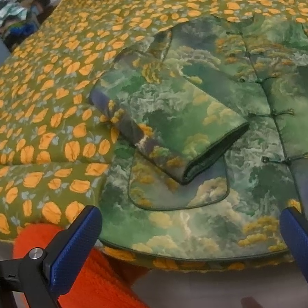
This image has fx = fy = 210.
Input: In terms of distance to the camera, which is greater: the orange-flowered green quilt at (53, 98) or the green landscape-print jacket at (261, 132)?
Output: My answer is the orange-flowered green quilt.
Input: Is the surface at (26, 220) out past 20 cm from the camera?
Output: Yes
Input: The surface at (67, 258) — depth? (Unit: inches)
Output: The camera is 3.2 in from the surface at (67, 258).
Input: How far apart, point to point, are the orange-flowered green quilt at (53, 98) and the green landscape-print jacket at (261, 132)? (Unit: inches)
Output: That's roughly 20.6 in.
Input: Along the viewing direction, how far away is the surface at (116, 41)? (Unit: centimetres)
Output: 61.4 cm, roughly.
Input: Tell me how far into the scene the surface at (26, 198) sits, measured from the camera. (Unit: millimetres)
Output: 346 mm.
